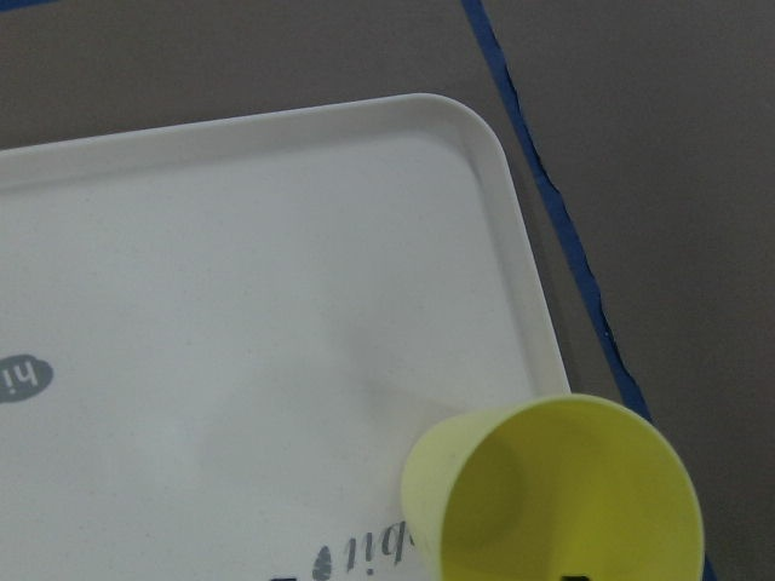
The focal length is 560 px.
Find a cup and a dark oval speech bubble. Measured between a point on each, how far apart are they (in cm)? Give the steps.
Cup: at (552, 489), depth ≈ 21.3 cm
Dark oval speech bubble: at (26, 374), depth ≈ 20.0 cm
Difference across the image ≈ 19.6 cm
Depth difference = 21.3 - 20.0 = 1.3 cm
Straight-line distance = √(difference across the image² + depth difference²) = √(19.6² + 1.3²) = 19.6 cm
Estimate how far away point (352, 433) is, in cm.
22.1
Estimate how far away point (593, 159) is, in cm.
26.7
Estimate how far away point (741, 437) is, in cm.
25.9
